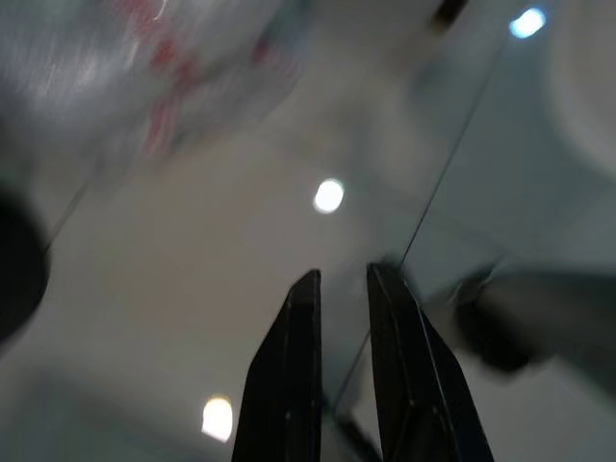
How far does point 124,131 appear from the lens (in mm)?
599

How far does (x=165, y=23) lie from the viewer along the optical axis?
1.613 ft

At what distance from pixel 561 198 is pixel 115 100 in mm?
841

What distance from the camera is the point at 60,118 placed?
0.51 meters

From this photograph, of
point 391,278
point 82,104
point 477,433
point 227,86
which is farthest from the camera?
point 227,86

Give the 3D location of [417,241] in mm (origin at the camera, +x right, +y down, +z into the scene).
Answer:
(201, 18, 747)

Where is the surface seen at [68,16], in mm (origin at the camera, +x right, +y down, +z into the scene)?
(-294, -260, 475)

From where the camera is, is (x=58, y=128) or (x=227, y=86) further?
(x=227, y=86)

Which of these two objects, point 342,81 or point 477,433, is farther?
point 342,81

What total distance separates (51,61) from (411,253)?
24.53 inches

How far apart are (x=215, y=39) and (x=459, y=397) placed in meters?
0.57

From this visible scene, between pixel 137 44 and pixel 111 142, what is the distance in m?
0.18

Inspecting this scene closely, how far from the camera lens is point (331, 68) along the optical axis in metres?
0.82

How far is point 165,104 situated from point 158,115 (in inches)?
1.19

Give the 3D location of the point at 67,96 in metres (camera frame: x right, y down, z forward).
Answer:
(-0.311, -0.173, 0.500)

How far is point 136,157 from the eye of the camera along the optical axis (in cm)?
69.7

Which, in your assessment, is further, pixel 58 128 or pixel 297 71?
pixel 297 71

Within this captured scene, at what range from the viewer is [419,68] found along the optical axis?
0.85 metres

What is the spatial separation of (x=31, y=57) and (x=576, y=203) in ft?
3.19

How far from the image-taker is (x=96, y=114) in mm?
527

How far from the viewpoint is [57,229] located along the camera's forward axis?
0.74m

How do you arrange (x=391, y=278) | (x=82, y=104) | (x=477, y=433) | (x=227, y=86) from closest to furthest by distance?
(x=477, y=433) < (x=391, y=278) < (x=82, y=104) < (x=227, y=86)

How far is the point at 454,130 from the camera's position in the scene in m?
0.83
